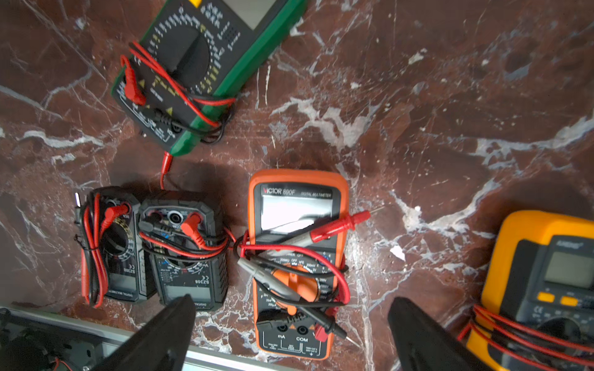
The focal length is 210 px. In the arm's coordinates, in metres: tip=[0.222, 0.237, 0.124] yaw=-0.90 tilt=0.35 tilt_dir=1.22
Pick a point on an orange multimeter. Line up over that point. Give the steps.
Orange multimeter: pixel (298, 200)
Where the gripper would land: (305, 251)
Gap right in the image ~ -0.009 m
Gap up in the image ~ 0.029 m
Image right, in the arm's axes = (cos(yaw), sin(yaw)) = (cos(-0.90), sin(-0.90)) = (0.622, -0.783)
Image up, in the arm's axes = (-sin(yaw), cos(yaw)) = (0.783, 0.622)
Move = gap right * image right + gap up * image up = -0.009 * (0.622, -0.783) + 0.029 * (0.783, 0.622) = (0.017, 0.025) m
Target = tip + move = (0.222, 0.237) + (0.017, 0.025) = (0.239, 0.262) m
Length of the move = sqrt(0.017**2 + 0.025**2) = 0.030 m
Already lined up (within 0.02 m)? 0.030 >= 0.02, so no
